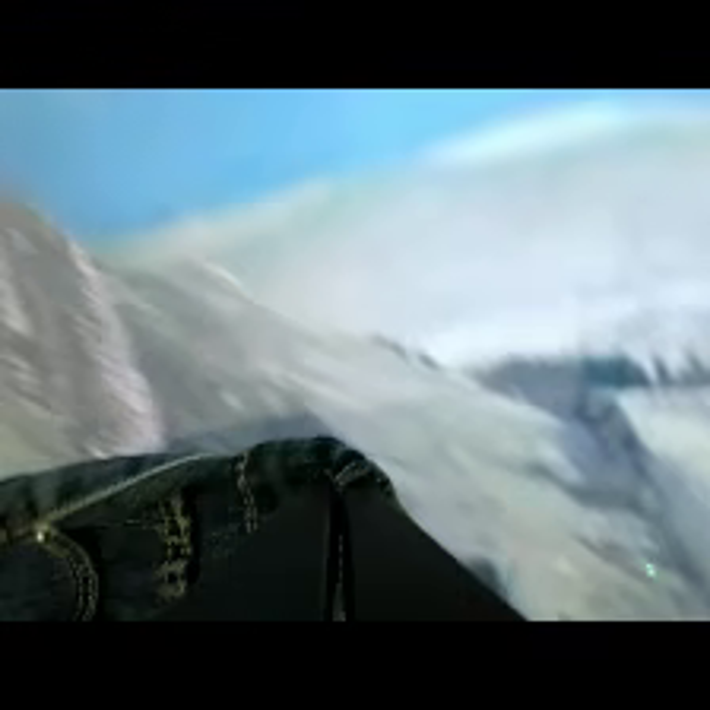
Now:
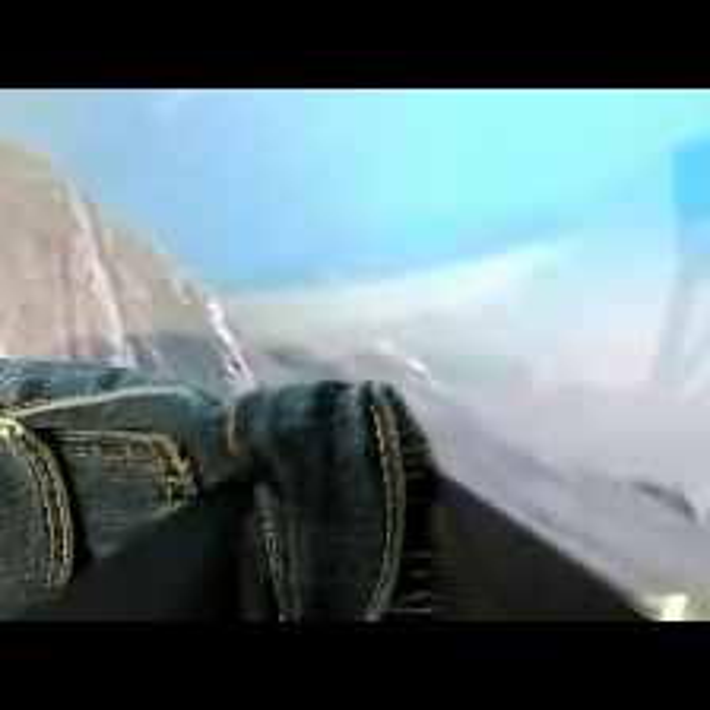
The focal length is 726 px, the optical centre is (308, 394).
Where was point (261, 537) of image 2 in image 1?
moved
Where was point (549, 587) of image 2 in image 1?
on the gripper
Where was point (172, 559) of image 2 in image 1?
on the gripper
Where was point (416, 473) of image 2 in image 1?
moved
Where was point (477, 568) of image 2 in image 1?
on the gripper
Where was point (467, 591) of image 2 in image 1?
on the gripper
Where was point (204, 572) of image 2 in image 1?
on the gripper
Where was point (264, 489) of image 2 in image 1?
moved
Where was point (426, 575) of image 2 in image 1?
moved
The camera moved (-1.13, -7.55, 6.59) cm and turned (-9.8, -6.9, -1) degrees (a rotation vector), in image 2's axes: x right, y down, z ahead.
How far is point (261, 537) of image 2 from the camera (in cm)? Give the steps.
In image 1: it moved, so can't triangulate
Estimated depth ≈ 12.9 cm
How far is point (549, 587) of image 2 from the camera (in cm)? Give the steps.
In image 1: it moves with the camera, so can't triangulate
Estimated depth ≈ 10.0 cm
